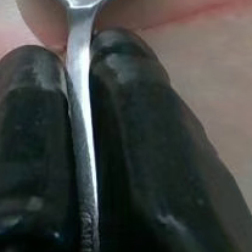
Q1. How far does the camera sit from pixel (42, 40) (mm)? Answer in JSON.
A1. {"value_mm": 111}

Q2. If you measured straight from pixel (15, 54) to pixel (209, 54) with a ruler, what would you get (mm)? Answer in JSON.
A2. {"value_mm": 43}

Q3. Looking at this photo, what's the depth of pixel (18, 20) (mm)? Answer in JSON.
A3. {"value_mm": 112}

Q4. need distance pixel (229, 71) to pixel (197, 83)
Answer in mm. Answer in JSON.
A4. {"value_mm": 8}

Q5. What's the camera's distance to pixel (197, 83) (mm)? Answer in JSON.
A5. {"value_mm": 108}

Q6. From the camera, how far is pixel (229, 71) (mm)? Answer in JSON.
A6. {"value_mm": 110}

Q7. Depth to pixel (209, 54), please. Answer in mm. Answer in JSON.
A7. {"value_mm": 111}

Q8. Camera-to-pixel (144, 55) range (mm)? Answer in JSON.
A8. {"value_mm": 95}

